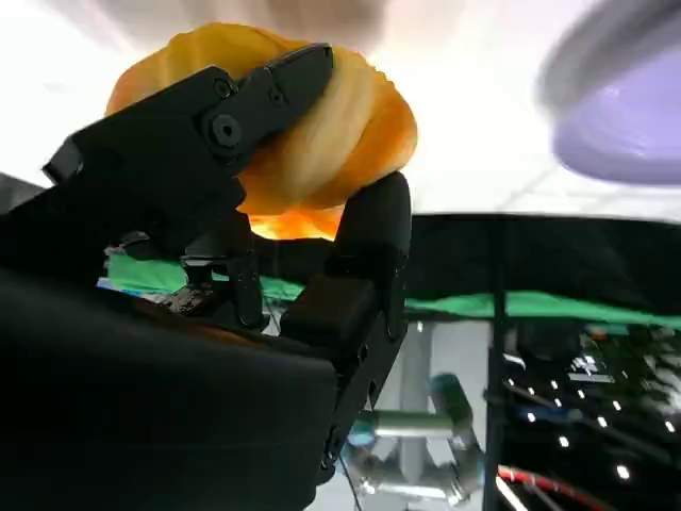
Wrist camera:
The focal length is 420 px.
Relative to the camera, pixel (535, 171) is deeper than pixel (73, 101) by 6.6 centimeters.
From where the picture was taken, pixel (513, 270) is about 77.9 centimeters away.
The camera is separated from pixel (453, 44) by 18.0 centimeters.
